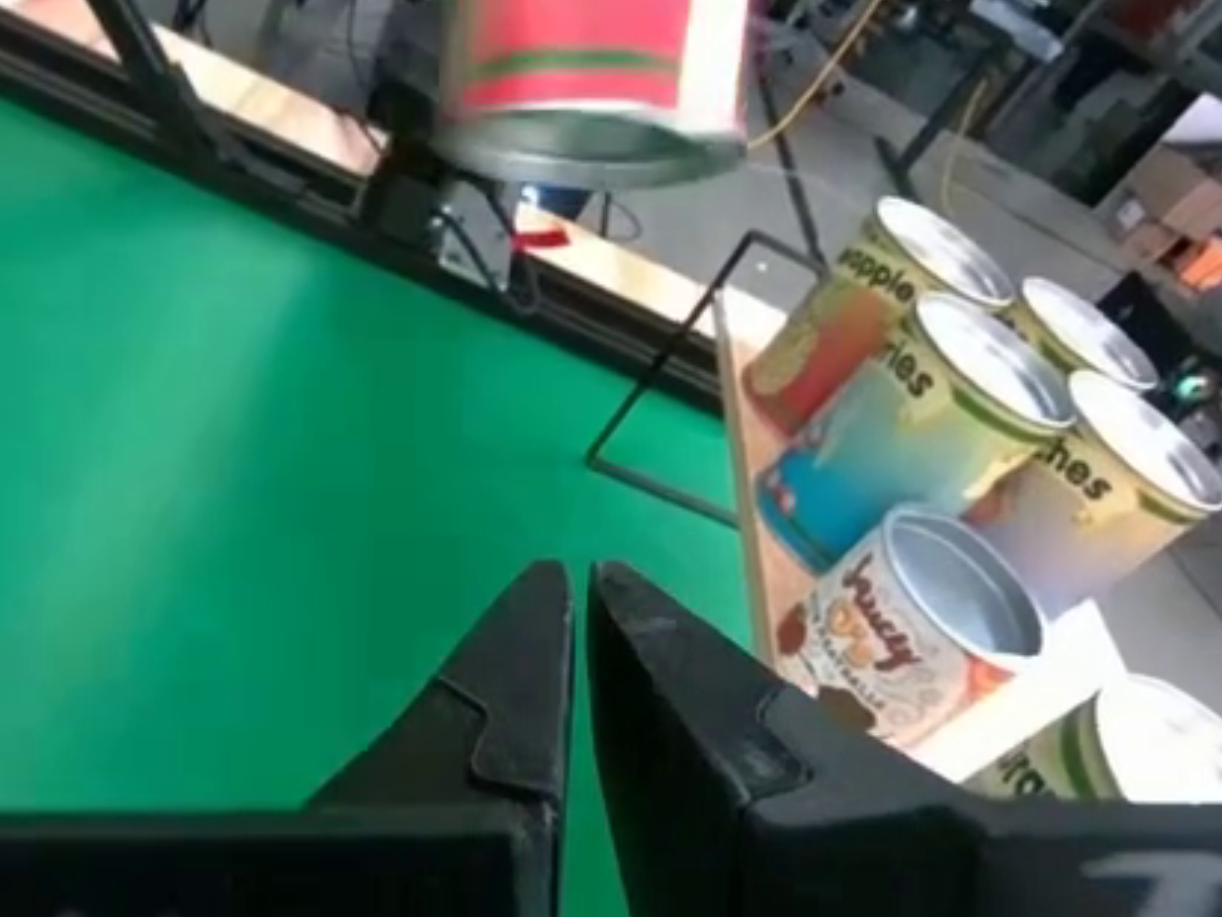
- what length is the pale can @ <947, 411>
Report lengths in cm. Just the number.
= 11.2
- I'm wondering whether the pale can @ <947, 411> is less wide than 3 centimetres.
= No.
- Let me know the depth of the pale can @ <947, 411>. Report lengths in cm. Just the number.
= 32.4
